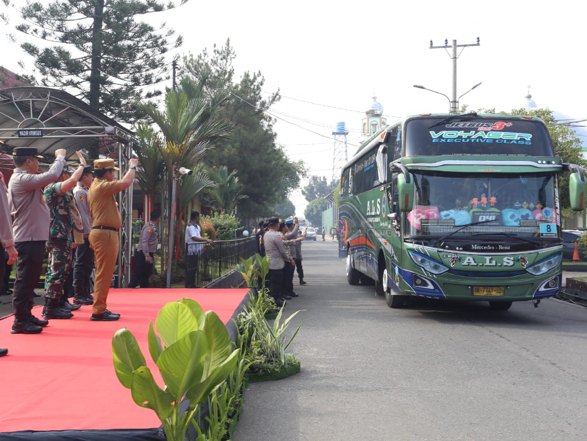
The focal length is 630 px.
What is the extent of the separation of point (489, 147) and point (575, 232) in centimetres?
1847

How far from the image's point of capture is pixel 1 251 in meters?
5.36

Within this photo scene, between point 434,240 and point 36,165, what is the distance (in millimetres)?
5863

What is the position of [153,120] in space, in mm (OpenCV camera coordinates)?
(-3110, -2213, 14031)

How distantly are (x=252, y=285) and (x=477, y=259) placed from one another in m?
3.72

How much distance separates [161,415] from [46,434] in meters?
0.68

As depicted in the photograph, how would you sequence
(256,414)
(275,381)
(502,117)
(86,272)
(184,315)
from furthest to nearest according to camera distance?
(502,117)
(86,272)
(275,381)
(256,414)
(184,315)

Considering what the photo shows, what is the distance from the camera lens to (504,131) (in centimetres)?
1028

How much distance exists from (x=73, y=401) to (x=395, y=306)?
8.40 m

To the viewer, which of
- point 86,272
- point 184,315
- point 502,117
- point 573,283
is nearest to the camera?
point 184,315

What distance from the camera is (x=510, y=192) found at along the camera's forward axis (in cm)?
974

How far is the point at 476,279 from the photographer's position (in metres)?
9.51

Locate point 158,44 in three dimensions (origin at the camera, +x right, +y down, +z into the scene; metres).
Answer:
(-5.36, -7.01, 25.11)

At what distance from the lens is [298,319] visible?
33.8 feet

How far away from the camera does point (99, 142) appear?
14.7m

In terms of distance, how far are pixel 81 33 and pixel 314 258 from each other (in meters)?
14.7

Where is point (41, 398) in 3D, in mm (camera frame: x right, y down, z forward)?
(-1575, 1111, 3934)

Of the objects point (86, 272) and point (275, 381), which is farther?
point (86, 272)

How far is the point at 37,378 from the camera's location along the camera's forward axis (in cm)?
450

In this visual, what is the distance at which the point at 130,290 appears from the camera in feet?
35.3

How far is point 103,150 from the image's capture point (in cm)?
2122

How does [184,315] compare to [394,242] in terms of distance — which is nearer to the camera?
[184,315]

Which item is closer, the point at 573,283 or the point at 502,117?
the point at 502,117
